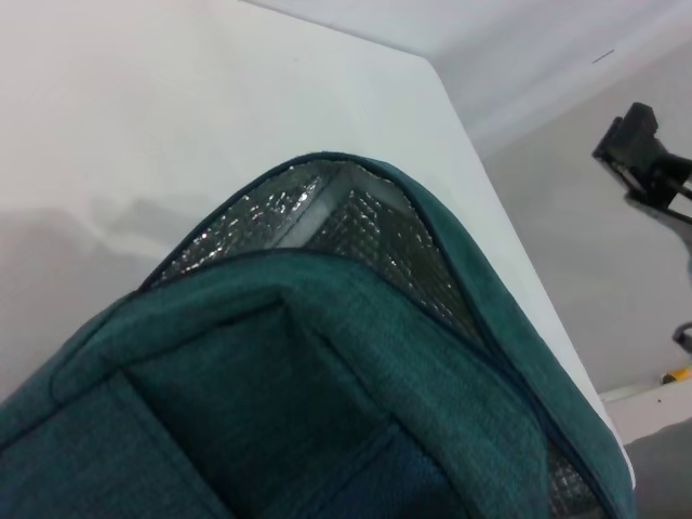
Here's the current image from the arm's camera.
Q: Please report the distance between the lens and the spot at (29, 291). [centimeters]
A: 29 cm
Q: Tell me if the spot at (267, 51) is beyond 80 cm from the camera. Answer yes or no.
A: no
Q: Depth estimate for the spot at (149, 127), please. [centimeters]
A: 39 cm
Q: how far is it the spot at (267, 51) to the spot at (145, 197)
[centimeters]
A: 22 cm
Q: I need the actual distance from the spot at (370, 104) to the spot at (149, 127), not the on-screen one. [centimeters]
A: 31 cm
